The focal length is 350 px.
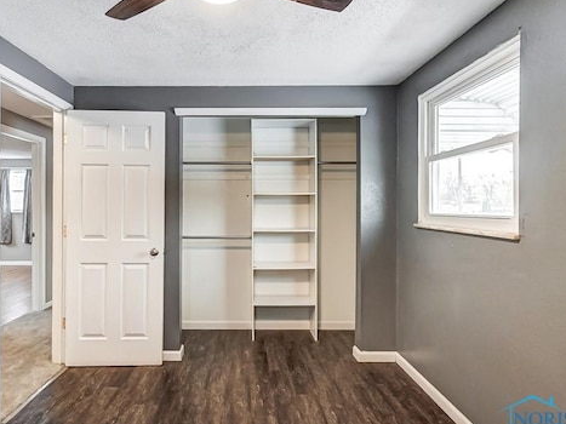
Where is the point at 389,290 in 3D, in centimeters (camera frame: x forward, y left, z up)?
(323, -91, -67)

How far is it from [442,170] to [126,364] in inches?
115

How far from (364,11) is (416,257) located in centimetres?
182

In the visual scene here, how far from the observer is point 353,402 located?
2576 millimetres

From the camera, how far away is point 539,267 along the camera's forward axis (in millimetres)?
1727

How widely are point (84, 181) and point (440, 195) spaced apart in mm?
2799

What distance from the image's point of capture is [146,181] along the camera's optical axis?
288 cm

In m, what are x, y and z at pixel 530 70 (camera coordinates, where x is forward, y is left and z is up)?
(1.73, -1.14, 0.66)

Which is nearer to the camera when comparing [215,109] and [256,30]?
[256,30]

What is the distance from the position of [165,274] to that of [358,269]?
1692 millimetres

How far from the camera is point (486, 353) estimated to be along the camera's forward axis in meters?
2.10

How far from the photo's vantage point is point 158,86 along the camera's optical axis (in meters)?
2.97

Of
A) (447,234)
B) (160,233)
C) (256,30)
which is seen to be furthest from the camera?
(160,233)

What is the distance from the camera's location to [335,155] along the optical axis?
3.77 m

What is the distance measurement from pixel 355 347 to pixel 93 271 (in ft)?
7.76

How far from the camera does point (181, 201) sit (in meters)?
3.08

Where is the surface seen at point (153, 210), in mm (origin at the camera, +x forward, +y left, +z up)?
(2896, 1099, 17)

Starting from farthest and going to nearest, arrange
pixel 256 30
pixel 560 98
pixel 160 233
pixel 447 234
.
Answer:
pixel 160 233 > pixel 447 234 > pixel 256 30 > pixel 560 98

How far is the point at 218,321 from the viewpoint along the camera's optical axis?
149 inches

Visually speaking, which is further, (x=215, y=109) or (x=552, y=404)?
(x=215, y=109)

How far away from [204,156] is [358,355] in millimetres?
2403

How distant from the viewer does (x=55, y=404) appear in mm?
2355

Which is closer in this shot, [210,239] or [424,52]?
[424,52]
